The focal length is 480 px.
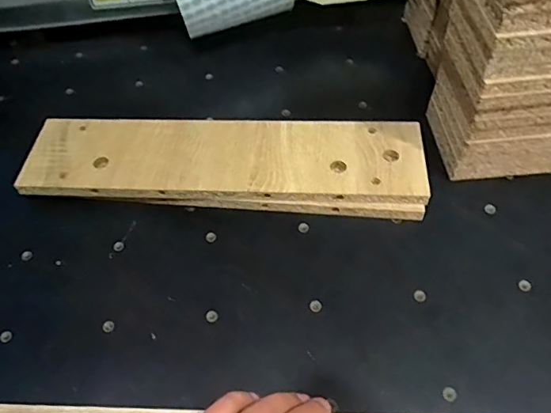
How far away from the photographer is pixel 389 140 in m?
0.440

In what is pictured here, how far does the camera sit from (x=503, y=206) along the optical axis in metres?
0.422

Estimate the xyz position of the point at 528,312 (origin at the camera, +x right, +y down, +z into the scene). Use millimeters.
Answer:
(192, 81, 365)

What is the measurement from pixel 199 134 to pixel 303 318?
20.3cm

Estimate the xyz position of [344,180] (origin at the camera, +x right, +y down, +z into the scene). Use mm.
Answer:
(60, -22, 418)

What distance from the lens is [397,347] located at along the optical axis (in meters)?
0.356

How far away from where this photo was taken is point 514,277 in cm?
38.3

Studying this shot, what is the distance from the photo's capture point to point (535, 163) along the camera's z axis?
1.415 ft

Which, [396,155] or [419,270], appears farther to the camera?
[396,155]

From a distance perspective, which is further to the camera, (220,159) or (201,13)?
(201,13)

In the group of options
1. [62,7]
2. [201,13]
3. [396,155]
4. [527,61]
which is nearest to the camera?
[527,61]

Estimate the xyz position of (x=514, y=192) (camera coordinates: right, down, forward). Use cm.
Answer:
(21.4, -1.2, 43.1)

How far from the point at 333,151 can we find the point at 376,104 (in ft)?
0.764

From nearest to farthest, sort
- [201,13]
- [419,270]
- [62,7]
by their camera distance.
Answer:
1. [419,270]
2. [201,13]
3. [62,7]

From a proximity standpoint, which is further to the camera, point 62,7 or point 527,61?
point 62,7

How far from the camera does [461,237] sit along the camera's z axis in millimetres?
405

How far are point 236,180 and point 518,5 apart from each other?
244mm

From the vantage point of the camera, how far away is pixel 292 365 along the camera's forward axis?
1.127 ft

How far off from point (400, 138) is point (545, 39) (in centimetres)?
13.8

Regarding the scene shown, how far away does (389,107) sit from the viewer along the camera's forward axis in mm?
642

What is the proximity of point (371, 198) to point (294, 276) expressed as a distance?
96mm

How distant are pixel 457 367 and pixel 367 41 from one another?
410mm

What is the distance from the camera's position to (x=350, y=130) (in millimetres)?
451
